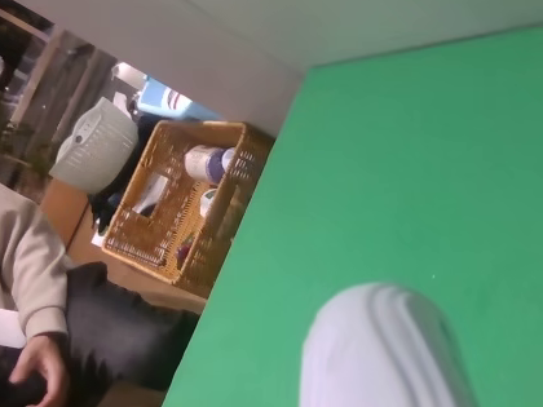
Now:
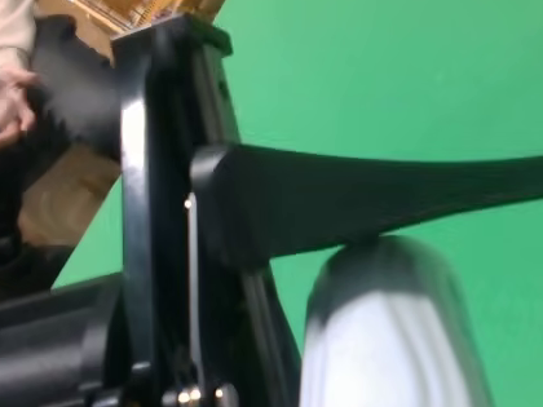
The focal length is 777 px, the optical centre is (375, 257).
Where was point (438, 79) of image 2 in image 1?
[434, 278]
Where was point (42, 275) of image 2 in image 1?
out of view
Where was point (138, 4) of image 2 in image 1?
[162, 240]
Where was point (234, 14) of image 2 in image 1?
[245, 246]
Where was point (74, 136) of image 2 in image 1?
[115, 374]
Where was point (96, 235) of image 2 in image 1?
out of view
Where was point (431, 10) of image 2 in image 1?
[416, 217]
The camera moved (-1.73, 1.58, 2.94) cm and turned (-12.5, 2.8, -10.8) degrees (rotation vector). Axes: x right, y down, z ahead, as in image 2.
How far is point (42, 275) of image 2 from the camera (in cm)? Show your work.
Match in image 1: out of view, so can't triangulate
Depth by eye ≈ 127.9 cm
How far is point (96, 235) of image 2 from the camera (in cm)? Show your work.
Match in image 1: out of view, so can't triangulate
Depth by eye ≈ 66.5 cm
